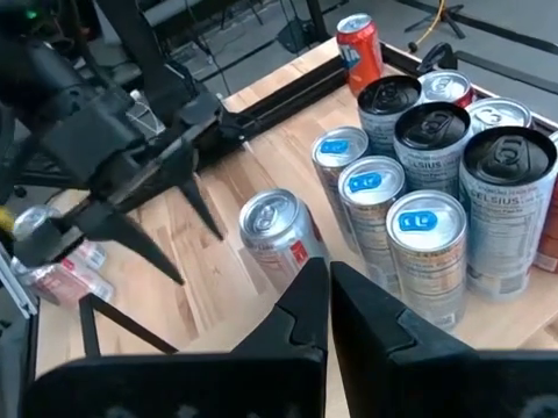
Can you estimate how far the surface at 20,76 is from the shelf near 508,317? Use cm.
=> 41.5cm
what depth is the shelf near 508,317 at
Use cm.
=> 31.2cm
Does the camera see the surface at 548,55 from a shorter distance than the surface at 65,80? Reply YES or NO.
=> NO
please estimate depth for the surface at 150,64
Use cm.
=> 55.4cm
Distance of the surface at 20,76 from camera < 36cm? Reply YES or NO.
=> YES
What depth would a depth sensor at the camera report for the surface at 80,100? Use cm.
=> 27.2cm
